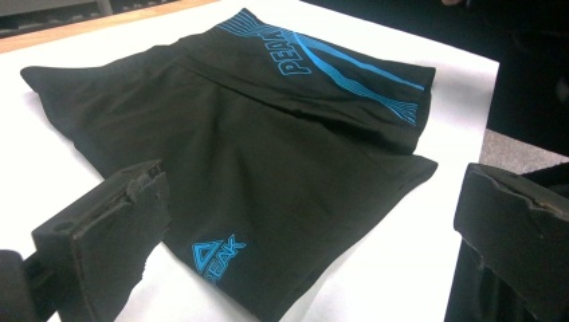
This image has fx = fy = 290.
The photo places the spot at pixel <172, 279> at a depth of 17.1 centimetres.
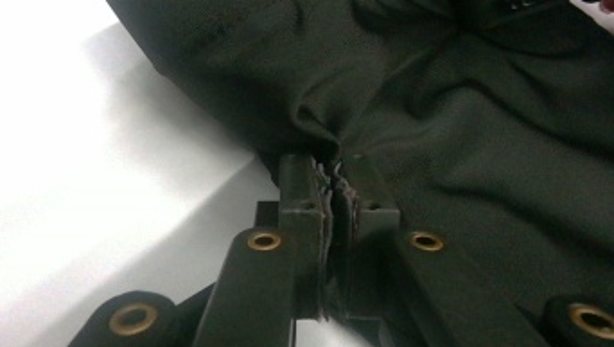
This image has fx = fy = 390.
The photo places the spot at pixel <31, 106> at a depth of 10.3 centimetres.
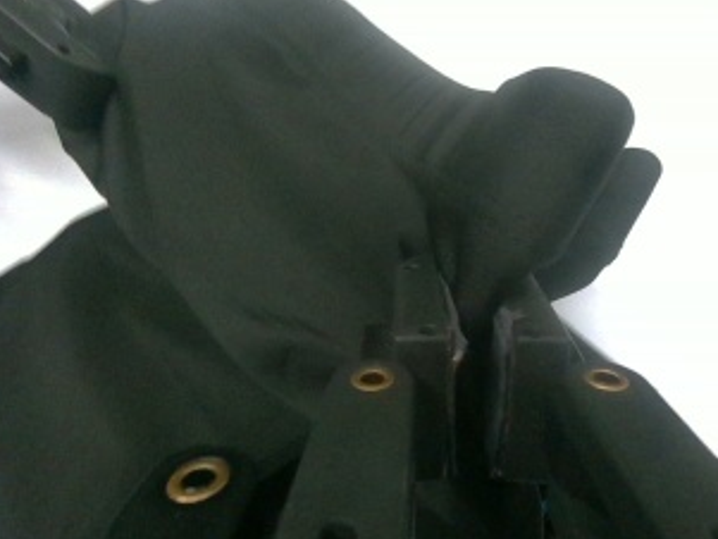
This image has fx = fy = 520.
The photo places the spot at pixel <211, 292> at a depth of 12.7 centimetres.
